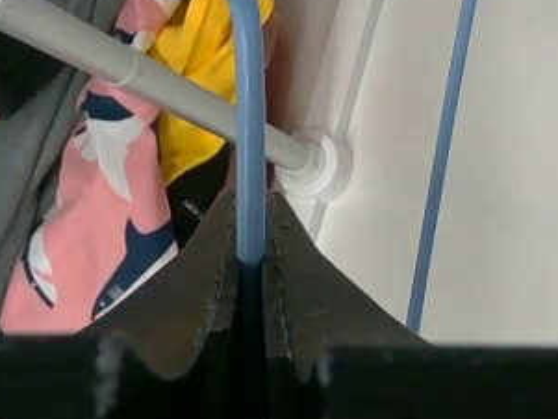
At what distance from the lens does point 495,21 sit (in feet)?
1.833

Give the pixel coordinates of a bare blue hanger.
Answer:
(249,58)

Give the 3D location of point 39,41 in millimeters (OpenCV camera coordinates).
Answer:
(-103, -74, 315)

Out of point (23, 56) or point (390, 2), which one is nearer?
point (23, 56)

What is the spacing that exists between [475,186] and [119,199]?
0.845ft

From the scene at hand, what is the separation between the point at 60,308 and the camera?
1.636 feet

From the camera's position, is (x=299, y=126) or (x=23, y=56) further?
(x=299, y=126)

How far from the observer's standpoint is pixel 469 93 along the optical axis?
0.560 m

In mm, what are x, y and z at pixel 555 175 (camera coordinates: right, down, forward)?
(196, -26, 520)

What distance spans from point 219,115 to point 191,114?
22mm

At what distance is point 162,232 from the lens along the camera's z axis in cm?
48.8

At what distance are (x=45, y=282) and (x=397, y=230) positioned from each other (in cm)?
26.1

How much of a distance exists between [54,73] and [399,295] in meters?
0.293

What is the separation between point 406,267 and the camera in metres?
0.559

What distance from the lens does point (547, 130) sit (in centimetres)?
52.7

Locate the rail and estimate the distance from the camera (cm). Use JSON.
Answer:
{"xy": [23, 12], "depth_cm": 29.7}

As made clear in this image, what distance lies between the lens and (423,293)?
21.59 inches

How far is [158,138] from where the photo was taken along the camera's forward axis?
0.492 meters
